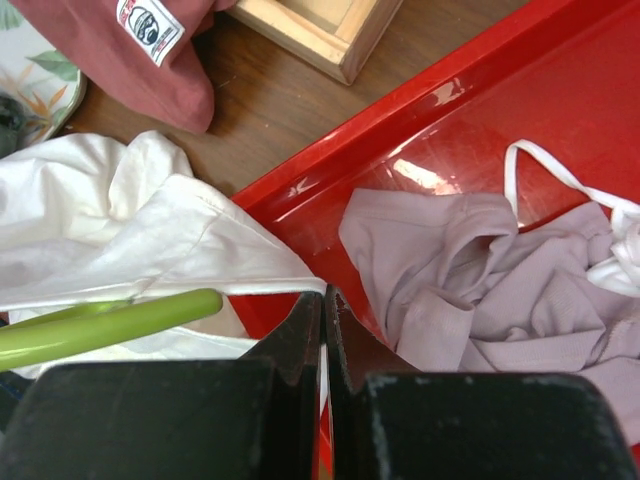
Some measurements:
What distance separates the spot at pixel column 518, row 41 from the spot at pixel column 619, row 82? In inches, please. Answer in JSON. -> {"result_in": 4.1}
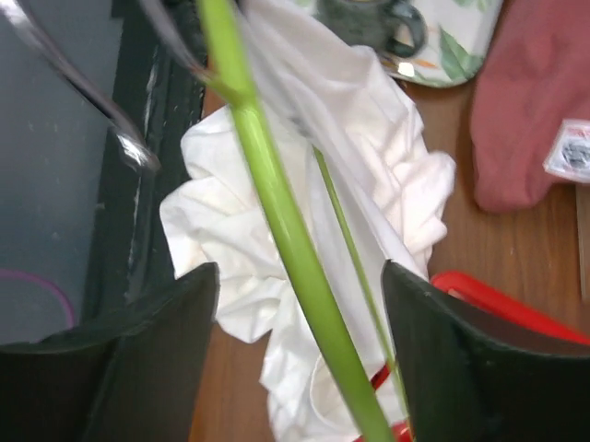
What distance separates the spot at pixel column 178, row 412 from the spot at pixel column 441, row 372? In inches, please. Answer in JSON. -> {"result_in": 2.9}
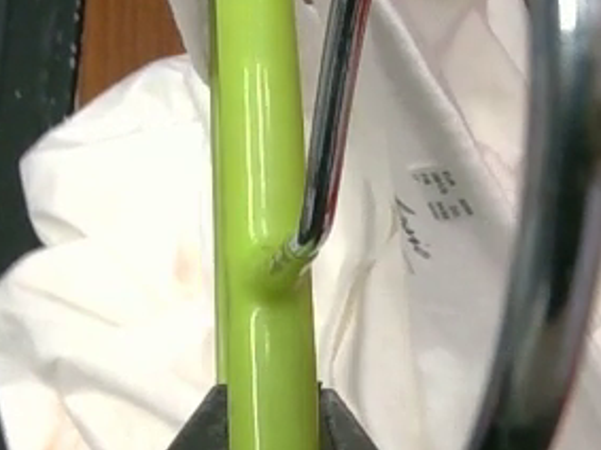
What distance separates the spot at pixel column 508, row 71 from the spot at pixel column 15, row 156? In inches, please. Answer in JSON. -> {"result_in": 9.7}
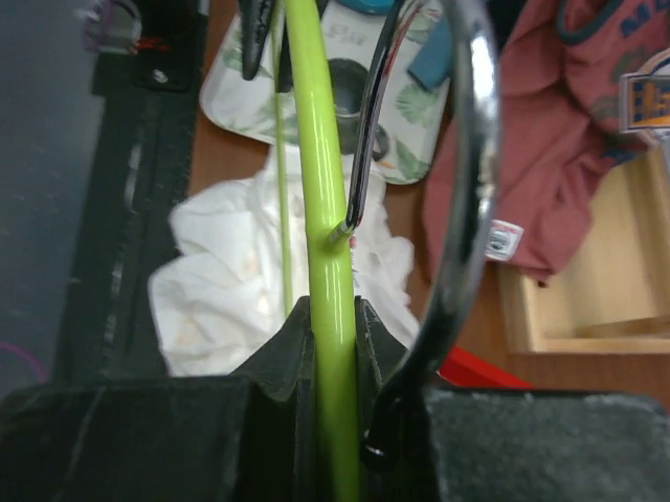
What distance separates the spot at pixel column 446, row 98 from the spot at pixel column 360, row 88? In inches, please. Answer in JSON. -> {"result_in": 6.4}
